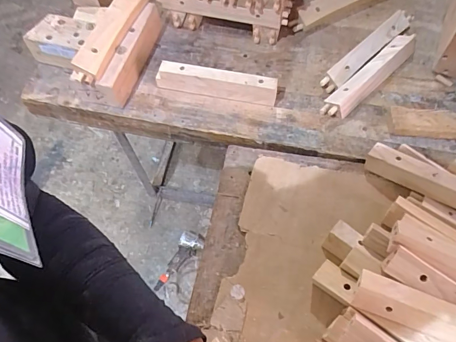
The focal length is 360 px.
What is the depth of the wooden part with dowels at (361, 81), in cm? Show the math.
Opposite edges: (328, 115), (415, 35)
Real size: about 23.3 cm
Size in the image = sqrt((415 - 328)^2 + (115 - 35)^2) = 118 px
Distance from the camera = focal length * real size / size in the image = 360 * 23.3 / 118 = 71.1 cm
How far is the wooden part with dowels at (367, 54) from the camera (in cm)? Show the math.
Opposite edges: (321, 87), (406, 15)
Real size: about 22.8 cm
Size in the image = sqrt((406 - 321)^2 + (87 - 15)^2) = 111 px
Distance from the camera = focal length * real size / size in the image = 360 * 22.8 / 111 = 73.9 cm
